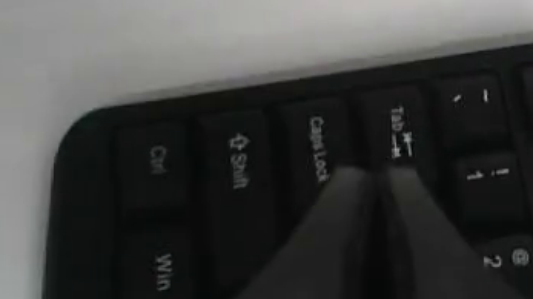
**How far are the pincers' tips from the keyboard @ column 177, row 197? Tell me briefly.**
Right now, the keyboard @ column 177, row 197 is 7 centimetres from the gripper tips.

